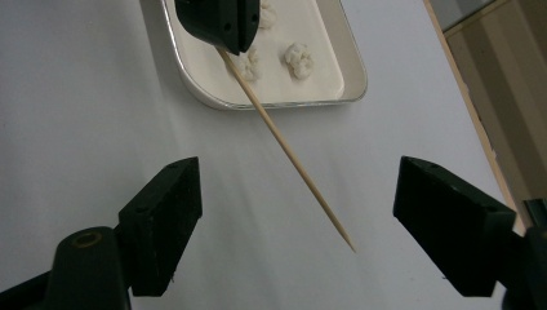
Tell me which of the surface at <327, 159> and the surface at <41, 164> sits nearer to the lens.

The surface at <41, 164>

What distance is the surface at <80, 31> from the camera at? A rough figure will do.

5 in

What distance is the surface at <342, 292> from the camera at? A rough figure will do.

7 in

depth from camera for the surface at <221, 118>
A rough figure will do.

6 in

